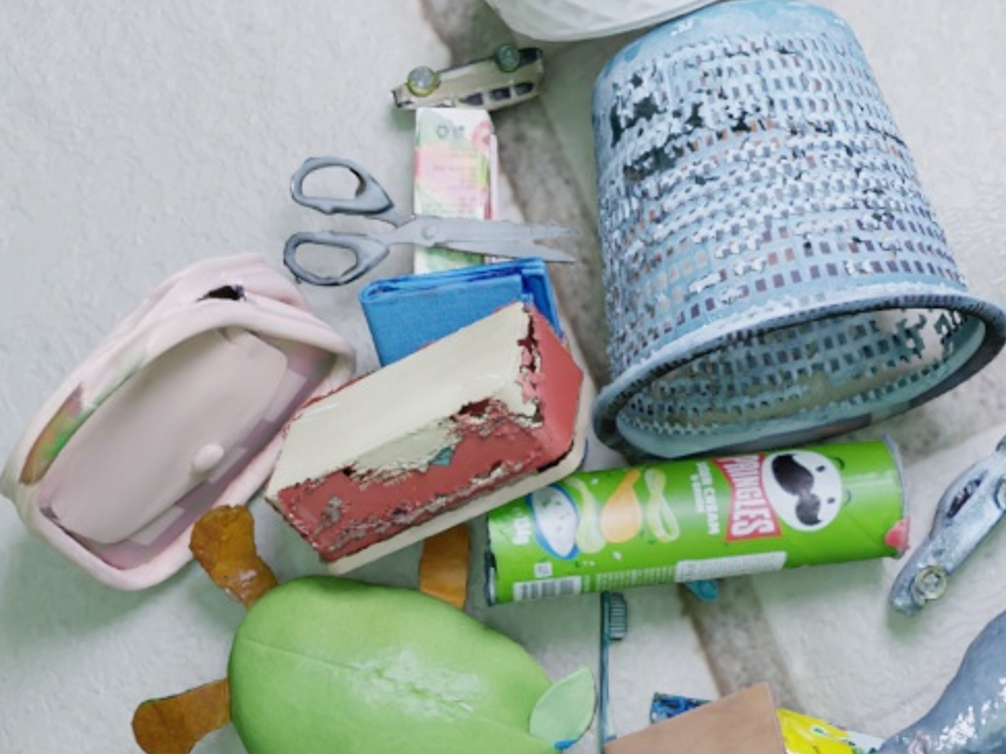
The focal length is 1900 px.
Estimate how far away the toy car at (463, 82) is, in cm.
109.5
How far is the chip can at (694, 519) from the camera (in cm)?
105.4
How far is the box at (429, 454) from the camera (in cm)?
101.0
